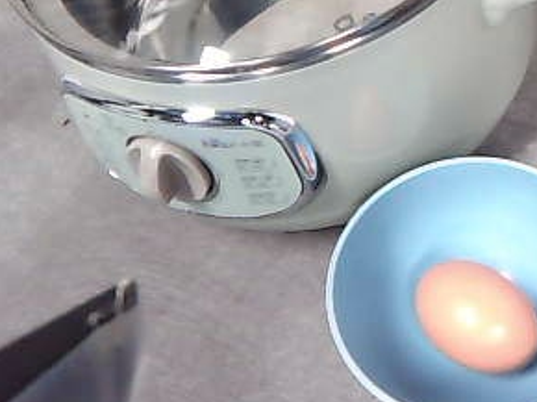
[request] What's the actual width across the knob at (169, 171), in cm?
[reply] roughly 3.0 cm
